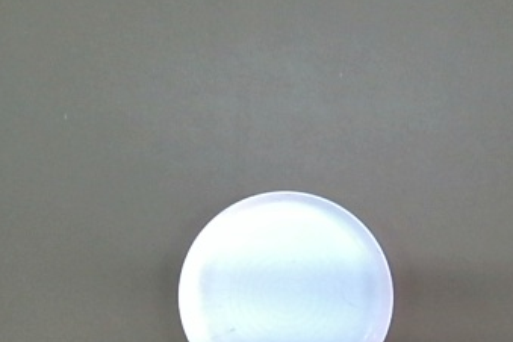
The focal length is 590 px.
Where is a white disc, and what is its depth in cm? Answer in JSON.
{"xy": [283, 285], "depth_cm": 51.8}
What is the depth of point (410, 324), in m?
0.526
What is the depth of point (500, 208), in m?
0.513
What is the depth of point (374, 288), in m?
0.511
